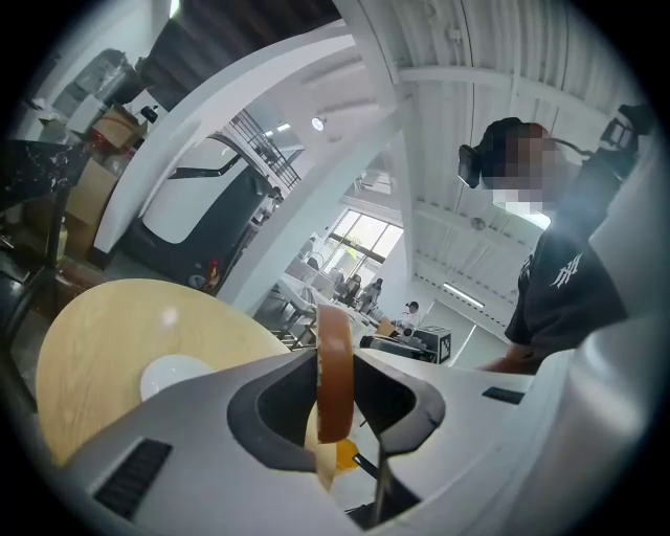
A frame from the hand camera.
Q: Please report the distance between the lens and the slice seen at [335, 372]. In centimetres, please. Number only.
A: 9
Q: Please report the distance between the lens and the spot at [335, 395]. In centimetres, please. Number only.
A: 8
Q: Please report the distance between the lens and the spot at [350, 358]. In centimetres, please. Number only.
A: 9
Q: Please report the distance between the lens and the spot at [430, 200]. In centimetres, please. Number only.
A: 190
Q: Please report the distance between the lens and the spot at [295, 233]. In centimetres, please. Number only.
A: 89
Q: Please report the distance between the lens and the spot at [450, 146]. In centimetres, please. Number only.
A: 110
